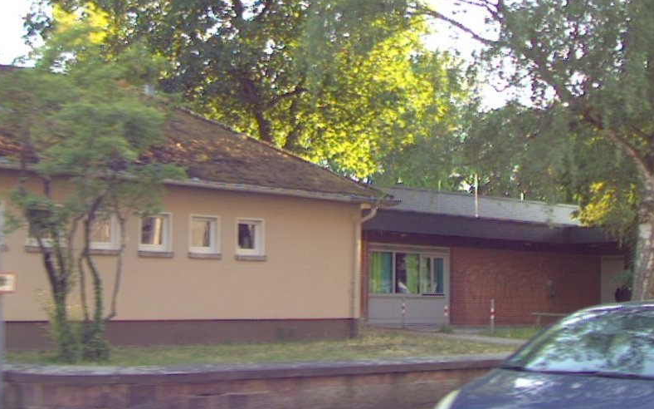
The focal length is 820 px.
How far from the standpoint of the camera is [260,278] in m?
18.2

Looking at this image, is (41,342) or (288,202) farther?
(288,202)

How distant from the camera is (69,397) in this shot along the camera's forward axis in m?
7.40

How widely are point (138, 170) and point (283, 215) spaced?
220 inches

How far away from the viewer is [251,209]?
59.4 feet

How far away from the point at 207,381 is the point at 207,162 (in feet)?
32.5

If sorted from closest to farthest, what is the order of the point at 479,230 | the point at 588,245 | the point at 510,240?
the point at 479,230 → the point at 510,240 → the point at 588,245

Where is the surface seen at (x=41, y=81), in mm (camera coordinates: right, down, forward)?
(-4010, -1687, 11143)

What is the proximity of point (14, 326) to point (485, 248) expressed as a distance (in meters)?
22.5

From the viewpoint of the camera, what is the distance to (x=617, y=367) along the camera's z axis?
216 inches

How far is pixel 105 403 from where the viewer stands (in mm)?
7381

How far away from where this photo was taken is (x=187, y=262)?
55.6 ft

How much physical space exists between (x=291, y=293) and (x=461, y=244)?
1493 cm

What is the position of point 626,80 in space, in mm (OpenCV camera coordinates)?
(3802, -1525, 11939)

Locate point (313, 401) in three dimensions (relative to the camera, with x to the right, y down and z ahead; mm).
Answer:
(-156, 2041, 8879)

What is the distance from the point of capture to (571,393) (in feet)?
16.4

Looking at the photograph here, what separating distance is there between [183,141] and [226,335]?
13.9ft

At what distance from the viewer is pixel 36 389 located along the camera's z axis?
734cm

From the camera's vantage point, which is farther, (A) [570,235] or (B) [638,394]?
(A) [570,235]

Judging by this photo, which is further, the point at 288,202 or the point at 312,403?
the point at 288,202

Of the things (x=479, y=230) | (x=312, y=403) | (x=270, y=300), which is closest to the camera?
(x=312, y=403)

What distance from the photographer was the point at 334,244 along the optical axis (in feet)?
64.9

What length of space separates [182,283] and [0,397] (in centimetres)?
939
